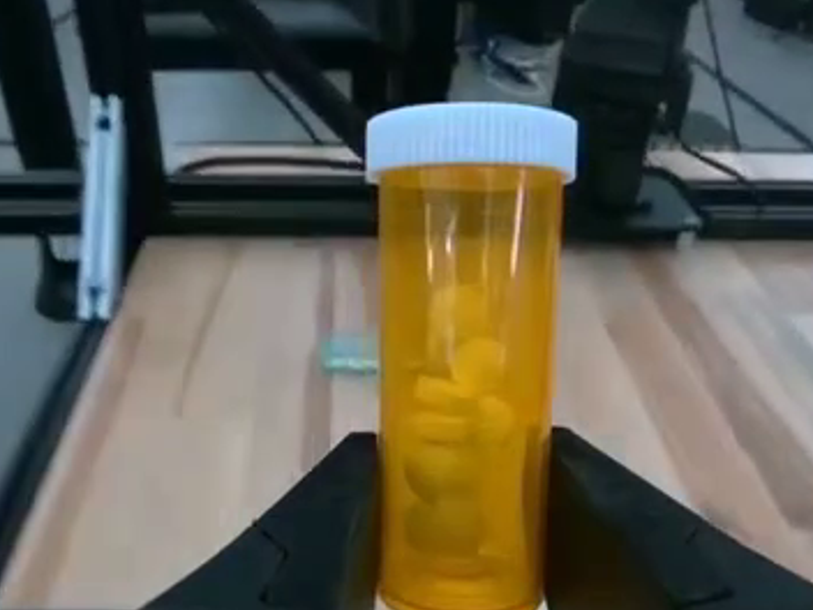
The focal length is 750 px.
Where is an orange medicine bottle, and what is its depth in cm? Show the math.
Location: (472, 162)
Edges: (382, 366), (553, 366)
Size in pixels = 553 − 382 = 171 px
True size ≈ 2.1 cm
Depth = focal length × true size ÷ size in pixels = 750 × 2.1 ÷ 171 = 9.2 cm
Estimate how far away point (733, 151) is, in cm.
73.9
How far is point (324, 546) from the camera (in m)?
0.071
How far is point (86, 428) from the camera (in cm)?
40.1
